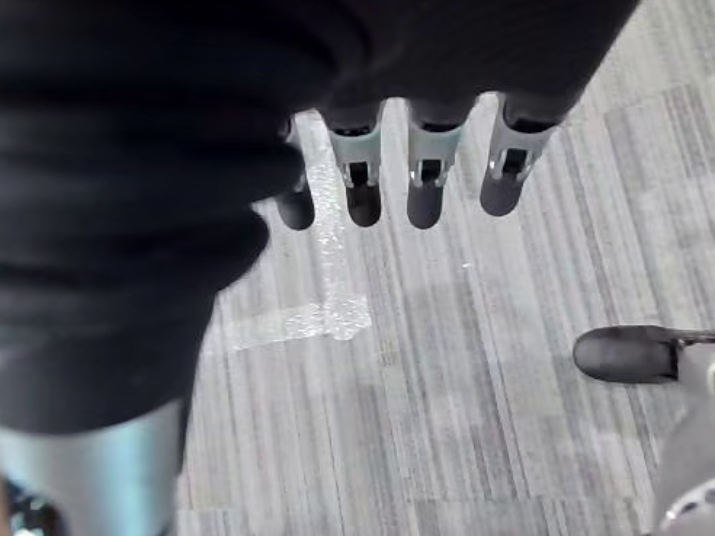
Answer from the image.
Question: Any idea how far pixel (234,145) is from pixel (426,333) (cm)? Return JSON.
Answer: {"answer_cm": 64.3}

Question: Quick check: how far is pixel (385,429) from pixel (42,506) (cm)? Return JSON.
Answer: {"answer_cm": 66.1}

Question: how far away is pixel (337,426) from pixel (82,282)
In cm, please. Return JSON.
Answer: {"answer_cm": 72.0}

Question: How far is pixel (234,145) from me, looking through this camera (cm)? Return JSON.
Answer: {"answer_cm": 5.5}

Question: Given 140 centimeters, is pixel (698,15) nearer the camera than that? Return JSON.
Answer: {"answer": true}

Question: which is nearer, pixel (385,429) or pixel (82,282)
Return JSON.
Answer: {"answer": "pixel (82,282)"}

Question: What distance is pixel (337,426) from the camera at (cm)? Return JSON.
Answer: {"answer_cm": 74.6}

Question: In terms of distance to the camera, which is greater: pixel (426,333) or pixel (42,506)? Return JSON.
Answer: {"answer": "pixel (426,333)"}

